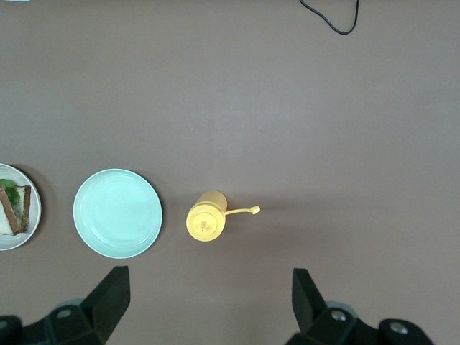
With axes x right, y down, z forward, give the vector in centimeters that goes from the camera to the yellow squeeze bottle.
(-3.9, 6.6, 43.9)
